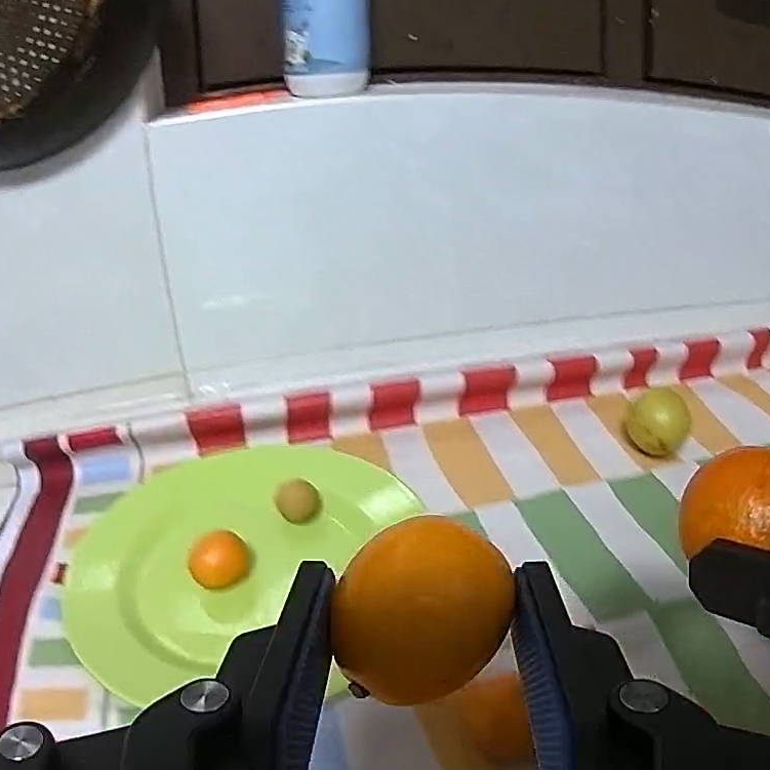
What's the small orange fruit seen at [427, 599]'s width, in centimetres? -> about 3.2 cm
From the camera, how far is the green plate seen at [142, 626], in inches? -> about 12.2 in
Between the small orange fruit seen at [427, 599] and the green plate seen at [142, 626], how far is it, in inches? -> about 10.5 in
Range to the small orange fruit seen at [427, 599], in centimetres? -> about 10.7 cm
